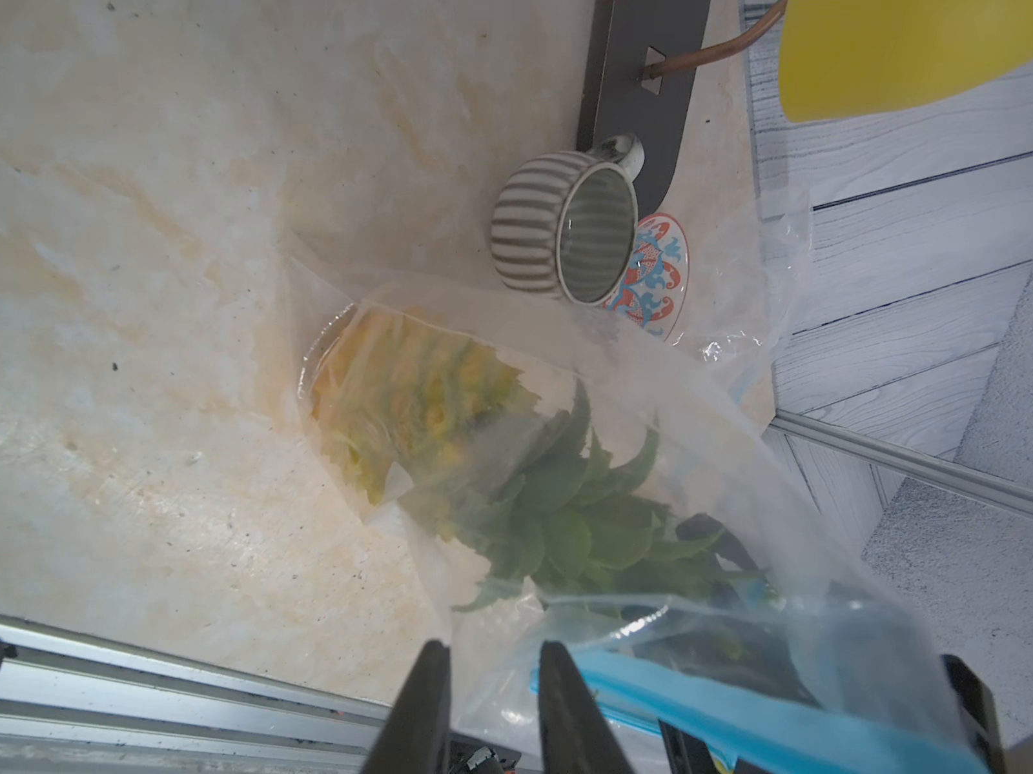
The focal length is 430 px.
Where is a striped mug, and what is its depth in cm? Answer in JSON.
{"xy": [547, 227], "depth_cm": 27.4}
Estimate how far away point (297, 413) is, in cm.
28.6
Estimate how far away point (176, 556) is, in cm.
26.8
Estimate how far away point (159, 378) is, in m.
0.23
